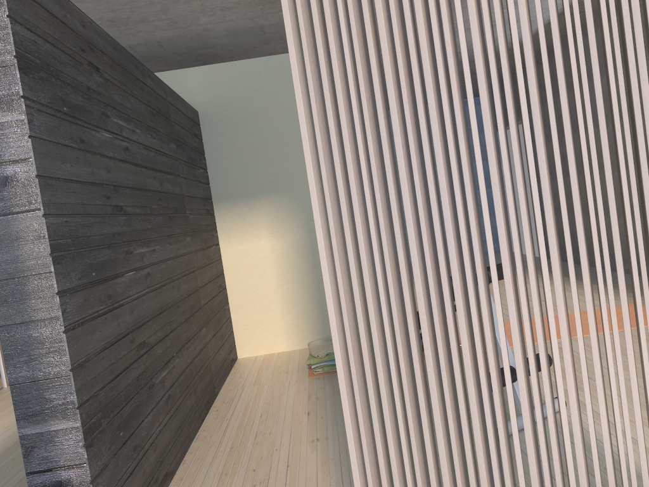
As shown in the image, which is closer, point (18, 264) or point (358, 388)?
point (358, 388)

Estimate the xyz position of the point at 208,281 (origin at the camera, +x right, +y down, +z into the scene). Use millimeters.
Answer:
(-855, 279, 4154)

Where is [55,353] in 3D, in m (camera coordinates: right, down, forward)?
(-0.87, 0.35, 1.81)

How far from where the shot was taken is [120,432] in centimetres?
213

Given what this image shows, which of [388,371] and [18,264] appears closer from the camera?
[388,371]

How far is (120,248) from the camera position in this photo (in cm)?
243

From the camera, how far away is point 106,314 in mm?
2172

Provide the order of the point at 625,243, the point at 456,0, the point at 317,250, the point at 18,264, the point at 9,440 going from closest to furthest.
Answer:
the point at 456,0
the point at 18,264
the point at 9,440
the point at 317,250
the point at 625,243

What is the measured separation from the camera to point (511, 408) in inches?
52.0

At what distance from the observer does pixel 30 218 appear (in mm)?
1789

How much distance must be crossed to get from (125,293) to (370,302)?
1.46m

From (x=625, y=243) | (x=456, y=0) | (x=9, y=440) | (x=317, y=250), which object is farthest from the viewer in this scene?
(x=625, y=243)

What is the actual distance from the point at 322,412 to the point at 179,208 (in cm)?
155

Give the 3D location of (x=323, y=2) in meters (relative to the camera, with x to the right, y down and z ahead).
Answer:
(0.00, -0.54, 1.27)

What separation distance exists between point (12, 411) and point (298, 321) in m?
2.31

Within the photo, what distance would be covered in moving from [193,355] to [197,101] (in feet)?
7.67

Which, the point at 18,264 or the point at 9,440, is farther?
the point at 9,440

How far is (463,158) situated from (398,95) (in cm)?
21

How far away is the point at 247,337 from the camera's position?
4871 mm

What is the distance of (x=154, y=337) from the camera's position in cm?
271

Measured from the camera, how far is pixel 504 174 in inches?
51.0

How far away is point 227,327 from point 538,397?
140 inches

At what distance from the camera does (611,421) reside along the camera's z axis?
8.45 ft
